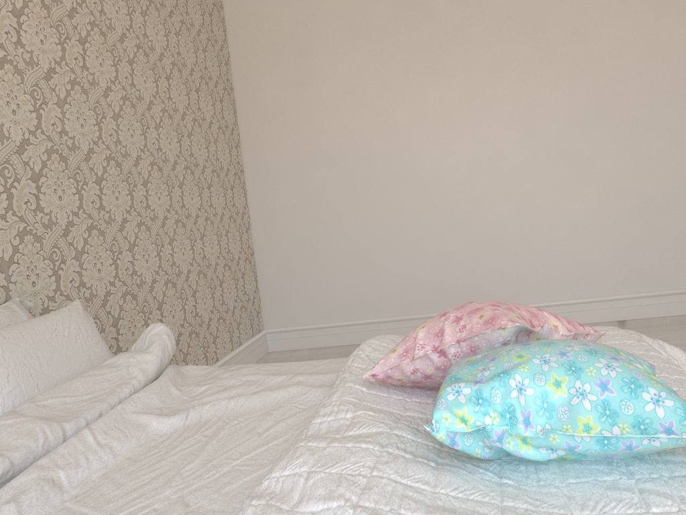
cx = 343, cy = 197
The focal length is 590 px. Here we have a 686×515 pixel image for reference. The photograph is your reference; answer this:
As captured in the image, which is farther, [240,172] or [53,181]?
[240,172]

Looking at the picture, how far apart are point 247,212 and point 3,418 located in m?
2.96

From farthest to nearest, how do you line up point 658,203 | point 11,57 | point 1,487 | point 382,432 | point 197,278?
point 658,203 → point 197,278 → point 11,57 → point 1,487 → point 382,432

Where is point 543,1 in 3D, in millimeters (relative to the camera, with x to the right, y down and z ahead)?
(1285, -1260, 3785)

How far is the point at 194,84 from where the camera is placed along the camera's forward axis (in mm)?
3490

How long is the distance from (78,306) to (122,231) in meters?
0.79

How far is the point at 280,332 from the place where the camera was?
408cm

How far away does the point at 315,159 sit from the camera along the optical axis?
405 cm

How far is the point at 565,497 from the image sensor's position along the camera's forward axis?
28.8 inches

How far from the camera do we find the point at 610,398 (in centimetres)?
78

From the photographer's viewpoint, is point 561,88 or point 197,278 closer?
point 197,278

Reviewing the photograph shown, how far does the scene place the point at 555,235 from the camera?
3766 millimetres

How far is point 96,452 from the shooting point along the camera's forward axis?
108 centimetres

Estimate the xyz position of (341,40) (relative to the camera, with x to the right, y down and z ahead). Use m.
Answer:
(-0.01, -1.07, 4.02)

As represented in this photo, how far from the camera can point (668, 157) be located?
3647 mm

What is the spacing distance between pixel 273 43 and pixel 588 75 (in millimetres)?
2088

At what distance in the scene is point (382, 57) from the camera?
13.0 feet

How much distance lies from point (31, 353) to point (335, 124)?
9.23ft

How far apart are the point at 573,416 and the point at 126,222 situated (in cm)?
219

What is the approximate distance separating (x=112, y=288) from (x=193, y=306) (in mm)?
739

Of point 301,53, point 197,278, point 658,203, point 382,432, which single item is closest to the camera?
point 382,432

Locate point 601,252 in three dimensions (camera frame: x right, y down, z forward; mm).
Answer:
(1627, 342, 3715)

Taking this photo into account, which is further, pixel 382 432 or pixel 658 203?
pixel 658 203
